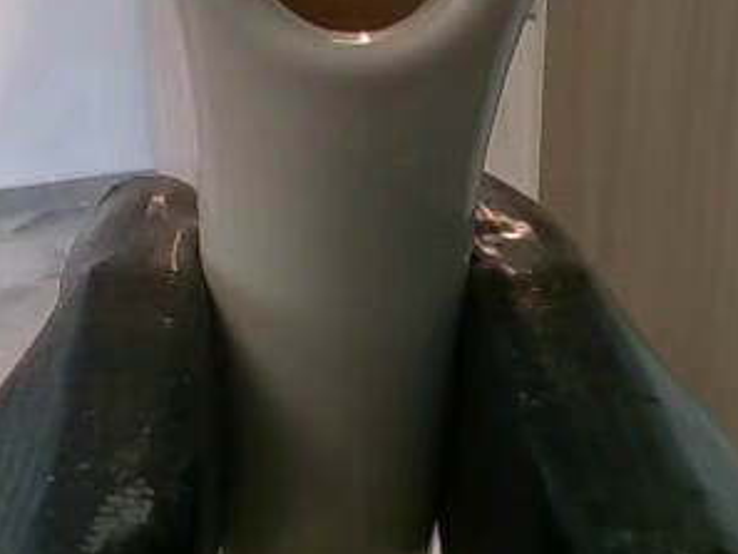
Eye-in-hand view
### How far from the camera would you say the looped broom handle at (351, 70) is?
6.2 cm.

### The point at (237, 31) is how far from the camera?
6.2 cm.

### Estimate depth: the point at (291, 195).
6.6 cm.

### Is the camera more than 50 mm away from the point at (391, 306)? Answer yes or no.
Yes.

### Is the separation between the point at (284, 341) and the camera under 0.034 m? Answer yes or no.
No.

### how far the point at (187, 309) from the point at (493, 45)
2.7 cm.

